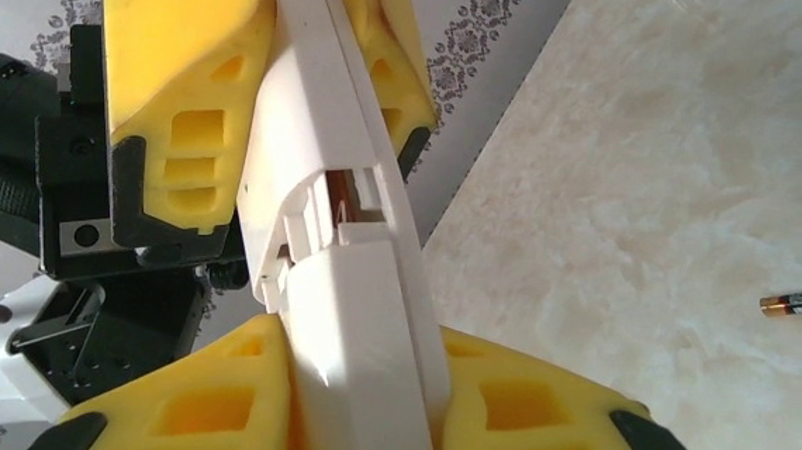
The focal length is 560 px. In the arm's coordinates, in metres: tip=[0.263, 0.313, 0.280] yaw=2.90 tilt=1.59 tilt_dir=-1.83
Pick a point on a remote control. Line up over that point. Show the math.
Remote control: at (324, 155)
Spot straight below the gripper: (355, 354)
Offset right in the picture ≈ 0.027 m (as if seen from straight overhead; perspective puts the point's pixel left of the landing spot)
Offset up in the picture ≈ 0.002 m
Picture right, in the arm's axes = (cos(yaw), sin(yaw)) = (cos(2.90), sin(2.90)) = (-0.971, 0.239)
Picture up, in the arm's axes = (-sin(yaw), cos(yaw)) = (-0.239, -0.971)
Move = offset right · picture right + offset up · picture up = 0.027 · (-0.971, 0.239) + 0.002 · (-0.239, -0.971) = (-0.027, 0.005) m
Target = tip + move = (0.263, 0.313) + (-0.027, 0.005) = (0.236, 0.318) m
Length of the move = √((-0.027)² + 0.005²) = 0.027 m
Already lined up (within 0.02 m)? 0.027 ≥ 0.02, so no
